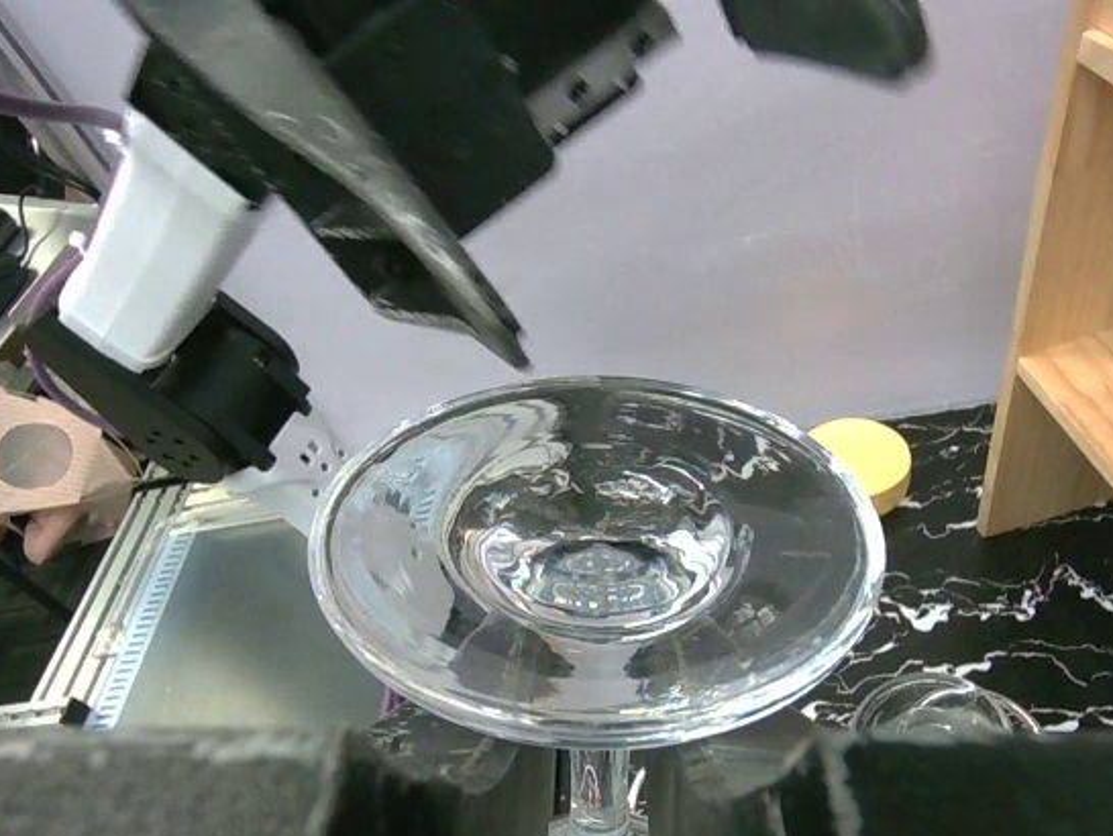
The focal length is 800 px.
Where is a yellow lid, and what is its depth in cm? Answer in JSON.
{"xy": [869, 447], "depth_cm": 76.3}
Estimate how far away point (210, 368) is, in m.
0.456
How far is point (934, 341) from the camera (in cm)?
80.6
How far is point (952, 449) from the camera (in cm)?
79.0
